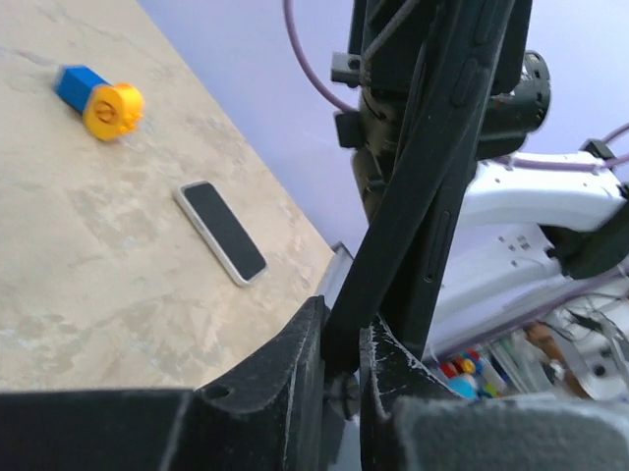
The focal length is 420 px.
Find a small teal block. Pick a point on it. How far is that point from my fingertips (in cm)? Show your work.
Where the fingertips would meet: pixel (341, 308), depth ≈ 14.8 cm
Small teal block: pixel (78, 80), depth ≈ 44.3 cm
Forward = object depth − fingertip depth = 44.3 − 14.8 = 29.5 cm
Right of the fingertips ≈ -29.5 cm
Down from the fingertips ≈ -19.2 cm
Total distance = √(forward² + right² + down²) = √(29.5² + (-29.5)² + (-19.2)²) = 45.9 cm
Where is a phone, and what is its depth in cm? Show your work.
Pixel: (200, 200)
Opposite edges: (188, 184), (255, 277)
Span in the image = √((255 − 188)² + (277 − 184)²) = 115 px
Actual span ≈ 14.9 cm
Distance = focal length × actual span / span in the image = 420 × 14.9 / 115 = 54.4 cm
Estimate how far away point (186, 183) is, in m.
0.556
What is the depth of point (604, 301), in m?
0.785
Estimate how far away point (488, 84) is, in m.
0.104
